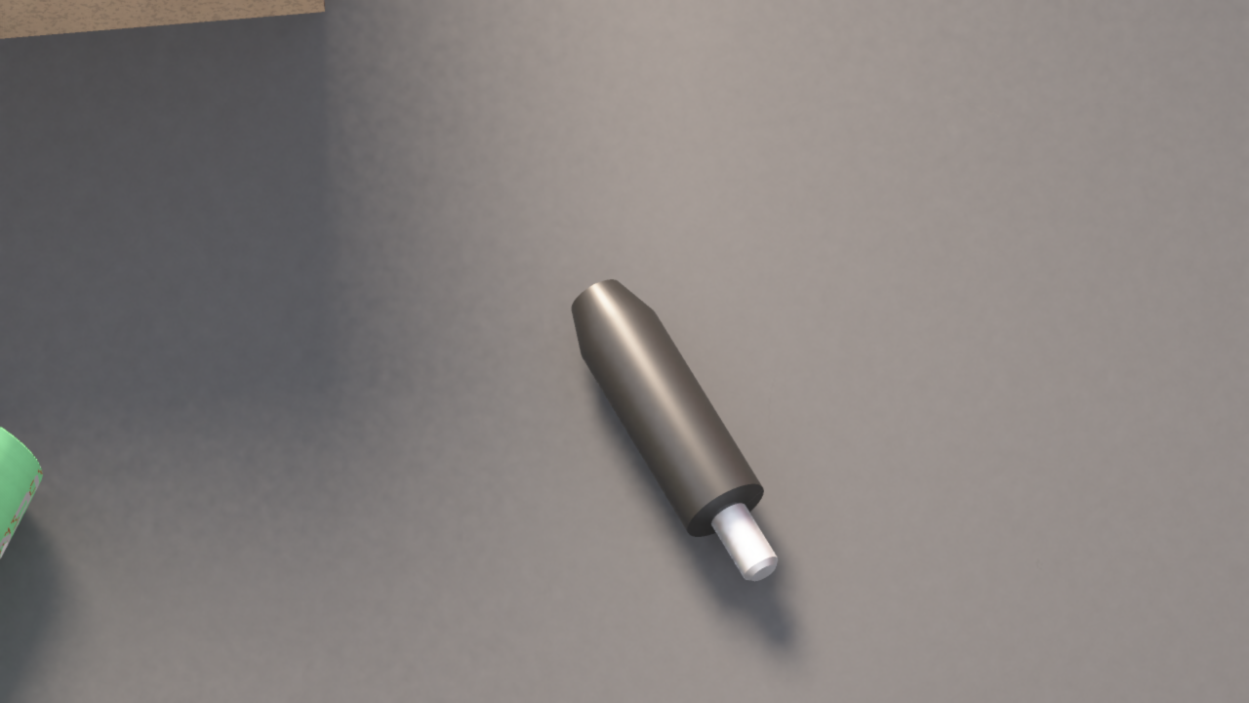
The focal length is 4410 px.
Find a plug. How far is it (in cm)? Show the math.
Location: (671, 423)
Edge pixels: (588, 287), (766, 577)
Size in pixels = √((766 - 588)² + (577 - 287)²) = 340 px
True size ≈ 5.1 cm
Distance from the camera = focal length × true size / size in pixels = 4410 × 5.1 / 340 = 66.2 cm
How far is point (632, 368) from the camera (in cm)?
62.7
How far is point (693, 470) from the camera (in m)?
0.620
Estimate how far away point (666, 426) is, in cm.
62.3
